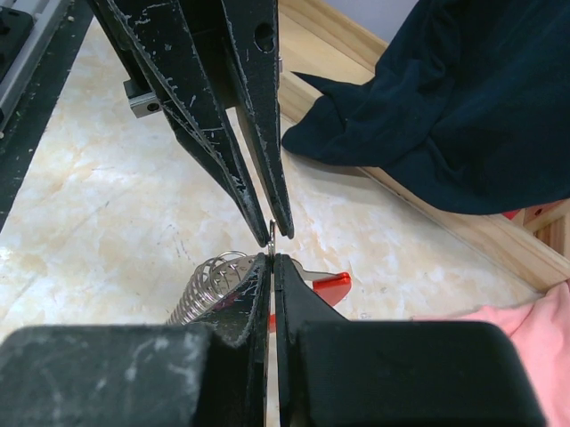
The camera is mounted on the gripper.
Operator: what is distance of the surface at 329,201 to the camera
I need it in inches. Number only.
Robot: 15.5
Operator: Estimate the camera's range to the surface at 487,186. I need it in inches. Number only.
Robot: 13.2
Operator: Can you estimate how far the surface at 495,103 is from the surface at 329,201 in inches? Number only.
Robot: 7.3
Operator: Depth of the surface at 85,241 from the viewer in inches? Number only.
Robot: 11.3
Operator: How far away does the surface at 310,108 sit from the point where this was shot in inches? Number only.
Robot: 16.3
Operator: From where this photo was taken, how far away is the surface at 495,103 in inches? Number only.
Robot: 12.4
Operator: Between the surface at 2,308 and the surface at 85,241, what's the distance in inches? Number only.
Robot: 2.8
